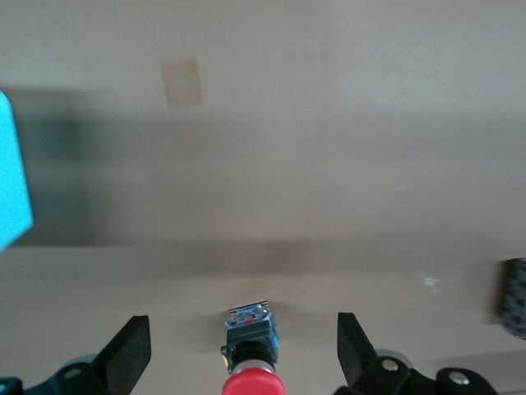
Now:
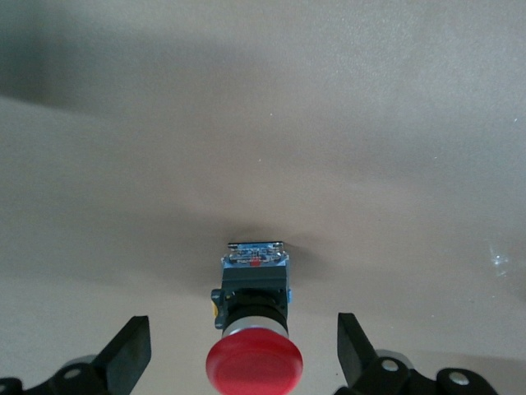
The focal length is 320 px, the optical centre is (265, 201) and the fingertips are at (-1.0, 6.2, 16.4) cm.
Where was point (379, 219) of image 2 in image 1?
[332, 271]
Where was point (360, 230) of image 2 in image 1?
[321, 282]
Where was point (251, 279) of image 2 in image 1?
[246, 334]
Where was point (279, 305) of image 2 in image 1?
[267, 350]
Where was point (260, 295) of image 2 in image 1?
[252, 345]
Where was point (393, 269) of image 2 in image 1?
[353, 304]
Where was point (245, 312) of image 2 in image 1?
[243, 358]
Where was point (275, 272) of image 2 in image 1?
[263, 326]
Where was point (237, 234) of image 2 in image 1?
[234, 301]
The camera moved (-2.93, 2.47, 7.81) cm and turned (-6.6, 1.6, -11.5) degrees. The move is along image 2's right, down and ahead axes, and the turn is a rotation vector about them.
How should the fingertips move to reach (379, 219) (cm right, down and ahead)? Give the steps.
In image 1: (332, 271)
Lens distortion: small
With the camera's turn undone = (332, 271) rotated by (6.6, -1.6, 11.5) degrees = (310, 244)
Shift in x = 310 - 379 = -69 px
Pixels from centre = 310 - 265 = 45 px
Depth = (focal length * move right - pixels from centre * move ahead) / shift = (320 * (-2.93) - 45 * 7.81) / (-69) = (-937.6 - 351.45) / (-69) = -1289.05 / (-69) = 18.7 cm
Right of the camera = (x - centre x) * depth / focal length = (379 - 265) * 18.7 / 320 = 6.7 cm
Down from the camera = (y - centre y) * depth / focal length = (219 - 201) * 18.7 / 320 = 1.1 cm
From the fingertips = (right, down, depth) - fingertips = (6.7, 1.1, 18.7) - (-1.0, 6.2, 16.4) = (7.7, -5.1, 2.3) cm
Would closing now pinch that exact spot? no
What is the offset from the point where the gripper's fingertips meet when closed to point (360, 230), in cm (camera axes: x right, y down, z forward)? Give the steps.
In image 1: (321, 282)
Lens distortion: small
With the camera's turn undone = (321, 282) rotated by (6.6, -1.6, 11.5) degrees = (298, 252)
Shift in x = 298 - 360 = -62 px
Pixels from centre = 298 - 265 = 33 px
Depth = (focal length * move right - pixels from centre * move ahead) / shift = (320 * (-2.93) - 33 * 7.81) / (-62) = (-937.6 - 257.73) / (-62) = -1195.33 / (-62) = 19.3 cm
Right of the camera = (x - centre x) * depth / focal length = (360 - 265) * 19.3 / 320 = 5.7 cm
Down from the camera = (y - centre y) * depth / focal length = (230 - 201) * 19.3 / 320 = 1.7 cm
From the fingertips = (right, down, depth) - fingertips = (5.7, 1.7, 19.3) - (-1.0, 6.2, 16.4) = (6.7, -4.5, 2.9) cm
Would closing now pinch that exact spot? no
